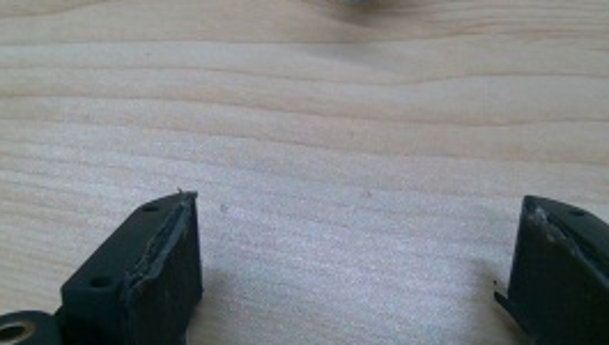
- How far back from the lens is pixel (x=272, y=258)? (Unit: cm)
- 10.9 cm or so.
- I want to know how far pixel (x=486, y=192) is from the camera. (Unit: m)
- I'd estimate 0.117 m.
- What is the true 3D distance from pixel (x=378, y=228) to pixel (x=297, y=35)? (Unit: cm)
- Around 6.4 cm.
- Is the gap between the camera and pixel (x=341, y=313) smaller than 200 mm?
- yes
